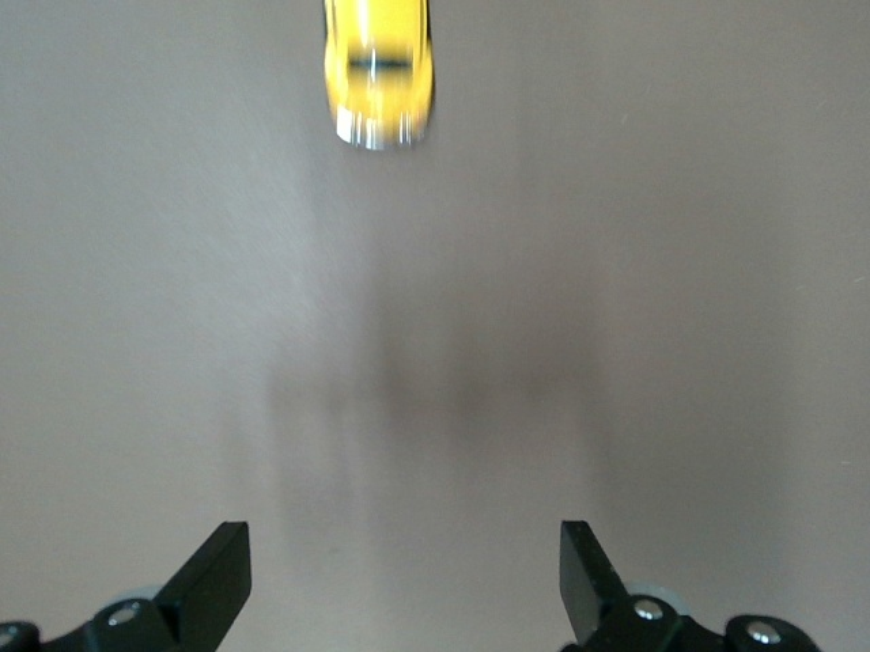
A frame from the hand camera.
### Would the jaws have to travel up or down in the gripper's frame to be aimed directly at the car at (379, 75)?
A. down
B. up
B.

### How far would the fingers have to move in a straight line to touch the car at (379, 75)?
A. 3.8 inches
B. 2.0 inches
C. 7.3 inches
C.

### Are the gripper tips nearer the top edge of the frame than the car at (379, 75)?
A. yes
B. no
B.

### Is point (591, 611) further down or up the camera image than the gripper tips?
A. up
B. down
B.

